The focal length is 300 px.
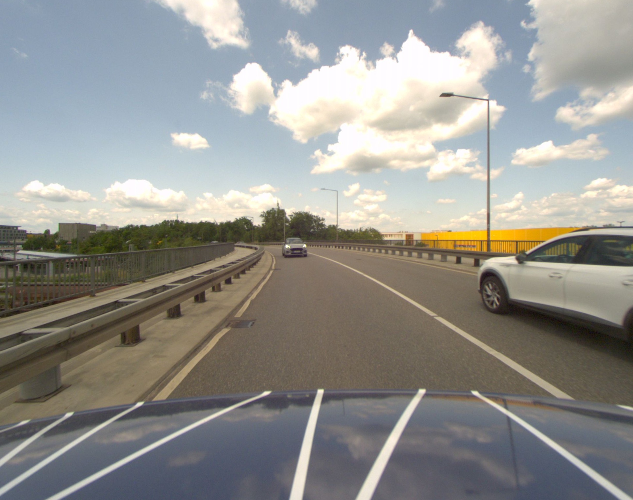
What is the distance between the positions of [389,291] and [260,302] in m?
3.64

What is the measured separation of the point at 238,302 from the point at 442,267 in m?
9.60

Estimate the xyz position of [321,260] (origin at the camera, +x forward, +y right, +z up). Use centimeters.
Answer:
(2072, 38, -72)

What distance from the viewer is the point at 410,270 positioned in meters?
13.3

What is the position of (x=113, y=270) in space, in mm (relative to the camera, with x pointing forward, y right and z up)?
(8147, -5415, -544)

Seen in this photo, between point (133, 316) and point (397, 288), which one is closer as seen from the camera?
point (133, 316)

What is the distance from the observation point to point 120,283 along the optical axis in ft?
27.7

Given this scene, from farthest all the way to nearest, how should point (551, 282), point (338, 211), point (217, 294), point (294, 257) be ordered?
point (338, 211), point (294, 257), point (217, 294), point (551, 282)

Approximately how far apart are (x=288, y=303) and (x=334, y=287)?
2.28 meters

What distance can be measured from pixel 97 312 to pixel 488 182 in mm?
16981

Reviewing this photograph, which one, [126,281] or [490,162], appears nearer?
[126,281]

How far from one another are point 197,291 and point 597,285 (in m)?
6.08

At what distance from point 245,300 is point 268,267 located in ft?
27.3

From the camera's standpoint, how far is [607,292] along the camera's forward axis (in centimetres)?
336

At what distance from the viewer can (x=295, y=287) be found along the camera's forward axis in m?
10.2

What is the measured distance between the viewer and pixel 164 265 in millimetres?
11170

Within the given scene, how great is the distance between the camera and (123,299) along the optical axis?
7741 millimetres

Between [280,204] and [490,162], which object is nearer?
[490,162]

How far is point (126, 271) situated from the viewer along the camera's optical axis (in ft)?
28.6

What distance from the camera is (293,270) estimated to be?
50.5ft

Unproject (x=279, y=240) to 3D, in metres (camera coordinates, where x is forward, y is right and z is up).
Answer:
(74.67, -9.05, 2.27)

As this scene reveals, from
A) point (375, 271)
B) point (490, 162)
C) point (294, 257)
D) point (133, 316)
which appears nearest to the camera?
point (133, 316)

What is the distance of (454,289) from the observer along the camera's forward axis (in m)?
8.72
